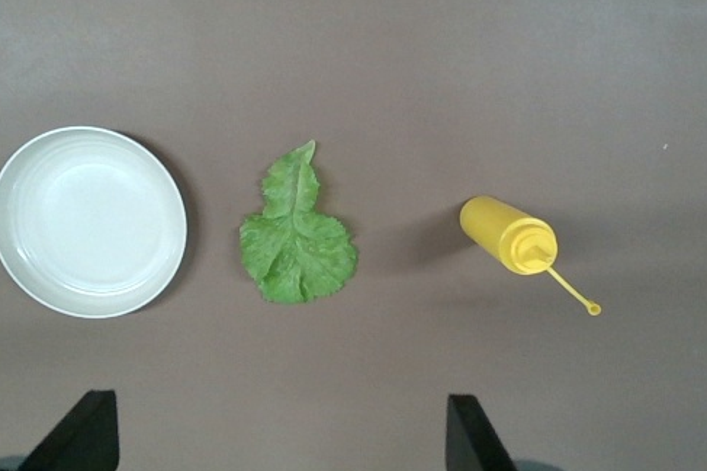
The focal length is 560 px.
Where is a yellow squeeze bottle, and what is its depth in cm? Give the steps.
Position in the image: (516, 237)
Endpoints: (523, 274), (549, 227)
Size in pixels = √((549 - 523)² + (274 - 227)²) = 54 px
Actual size ≈ 4.3 cm
Distance from the camera = focal length × actual size / size in pixels = 560 × 4.3 / 54 = 44.6 cm
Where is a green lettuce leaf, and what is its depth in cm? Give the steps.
Position in the image: (296, 250)
Endpoints: (267, 174), (315, 297)
Size in pixels = √((315 - 267)² + (297 - 174)²) = 132 px
Actual size ≈ 13.9 cm
Distance from the camera = focal length × actual size / size in pixels = 560 × 13.9 / 132 = 59.0 cm
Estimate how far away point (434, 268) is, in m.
0.601
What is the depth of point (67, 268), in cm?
59.1
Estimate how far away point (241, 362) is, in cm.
61.8
